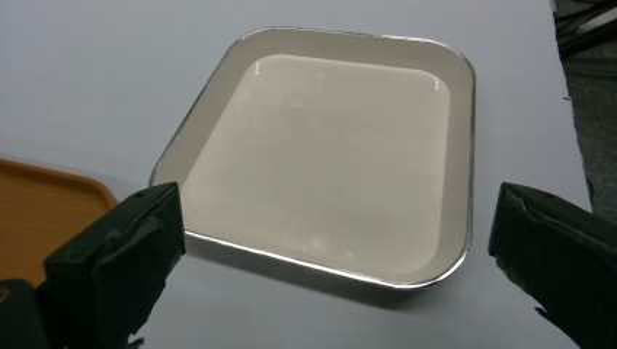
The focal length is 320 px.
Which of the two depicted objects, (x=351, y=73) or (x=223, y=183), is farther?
(x=351, y=73)

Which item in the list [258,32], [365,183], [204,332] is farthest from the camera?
[258,32]

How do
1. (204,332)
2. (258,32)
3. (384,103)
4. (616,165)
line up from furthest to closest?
1. (616,165)
2. (258,32)
3. (384,103)
4. (204,332)

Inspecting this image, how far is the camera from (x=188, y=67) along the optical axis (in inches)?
9.06

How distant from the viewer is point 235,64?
0.210 metres

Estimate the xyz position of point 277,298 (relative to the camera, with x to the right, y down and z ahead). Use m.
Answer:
(-0.014, 0.055, 0.139)

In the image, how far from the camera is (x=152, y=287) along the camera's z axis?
2.88 inches

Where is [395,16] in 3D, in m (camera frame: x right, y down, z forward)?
(0.067, -0.122, 0.243)

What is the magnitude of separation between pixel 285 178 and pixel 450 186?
0.085 m

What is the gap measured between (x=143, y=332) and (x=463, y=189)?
162 millimetres

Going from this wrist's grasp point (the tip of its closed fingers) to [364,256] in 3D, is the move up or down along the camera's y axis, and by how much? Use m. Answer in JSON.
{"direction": "down", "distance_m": 0.032}

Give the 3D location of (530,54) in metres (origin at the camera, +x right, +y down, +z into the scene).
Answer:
(0.150, -0.081, 0.211)

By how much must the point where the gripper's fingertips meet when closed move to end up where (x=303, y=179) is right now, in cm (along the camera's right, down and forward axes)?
(-1.1, -0.4, 5.8)

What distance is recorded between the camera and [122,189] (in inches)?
7.01

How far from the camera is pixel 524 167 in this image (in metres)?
0.166

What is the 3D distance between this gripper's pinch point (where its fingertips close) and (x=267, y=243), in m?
0.057

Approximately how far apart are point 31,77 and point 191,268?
8.57 inches

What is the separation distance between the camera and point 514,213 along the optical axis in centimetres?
7.8

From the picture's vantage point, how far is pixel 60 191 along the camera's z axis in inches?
6.91

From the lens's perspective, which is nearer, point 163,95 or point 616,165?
point 163,95

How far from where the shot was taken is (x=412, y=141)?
178mm

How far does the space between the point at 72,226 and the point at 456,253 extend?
19.0 cm

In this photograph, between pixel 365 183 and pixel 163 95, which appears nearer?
pixel 365 183

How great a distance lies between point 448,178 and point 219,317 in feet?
0.427

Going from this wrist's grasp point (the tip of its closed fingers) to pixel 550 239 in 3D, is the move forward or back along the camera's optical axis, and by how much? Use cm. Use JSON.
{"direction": "back", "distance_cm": 4.4}

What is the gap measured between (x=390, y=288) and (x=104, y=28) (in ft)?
0.998

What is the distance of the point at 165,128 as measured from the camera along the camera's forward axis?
0.200 m
